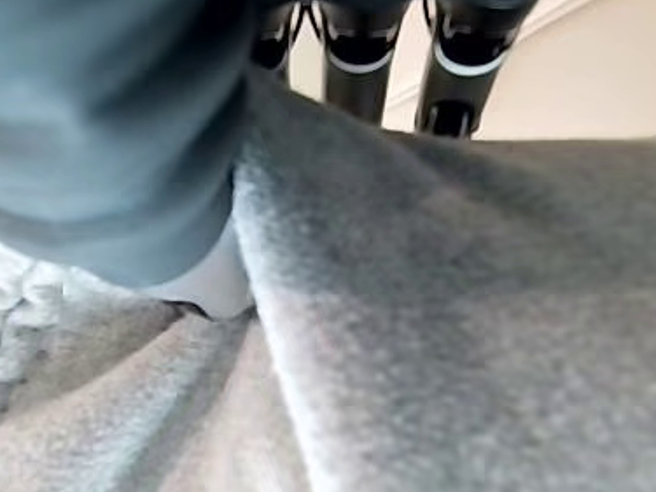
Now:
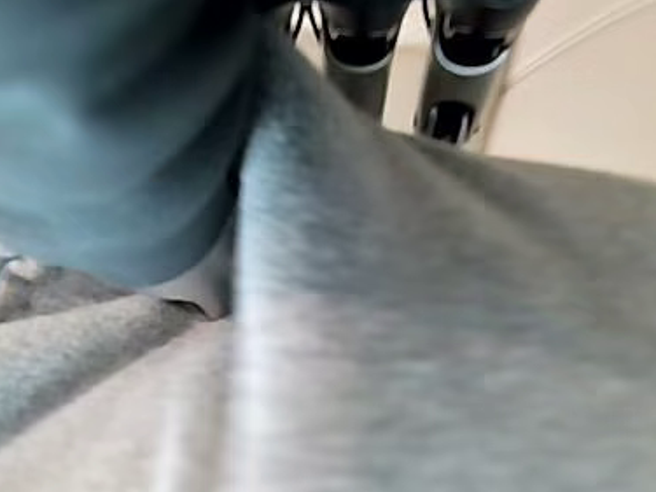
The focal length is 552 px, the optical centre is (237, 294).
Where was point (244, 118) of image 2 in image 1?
on the gripper
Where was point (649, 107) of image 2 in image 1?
out of view
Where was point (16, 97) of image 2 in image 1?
on the gripper
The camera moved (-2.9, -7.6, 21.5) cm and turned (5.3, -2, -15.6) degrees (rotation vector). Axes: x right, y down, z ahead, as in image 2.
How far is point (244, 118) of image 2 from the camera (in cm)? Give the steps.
Same point in image 1: it moves with the camera, so can't triangulate
Estimated depth ≈ 6.8 cm
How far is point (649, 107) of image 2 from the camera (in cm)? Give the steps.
Same point in image 1: out of view, so can't triangulate
Estimated depth ≈ 41.2 cm
